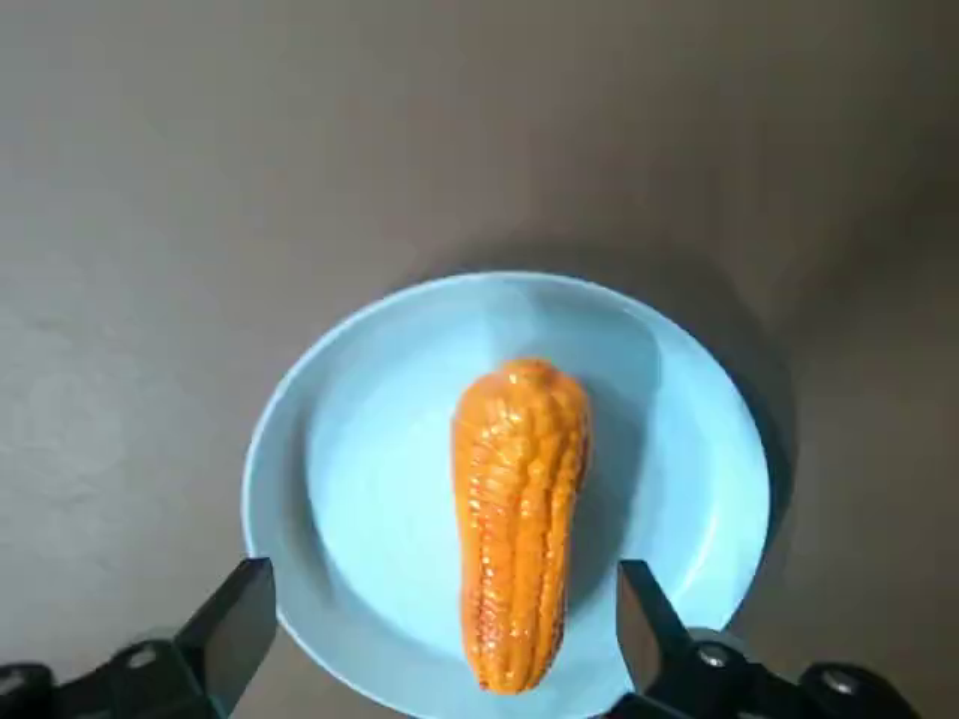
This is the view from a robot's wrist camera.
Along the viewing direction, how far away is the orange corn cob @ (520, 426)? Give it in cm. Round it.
Around 16 cm.
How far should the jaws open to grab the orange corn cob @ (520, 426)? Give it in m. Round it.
Around 0.03 m.
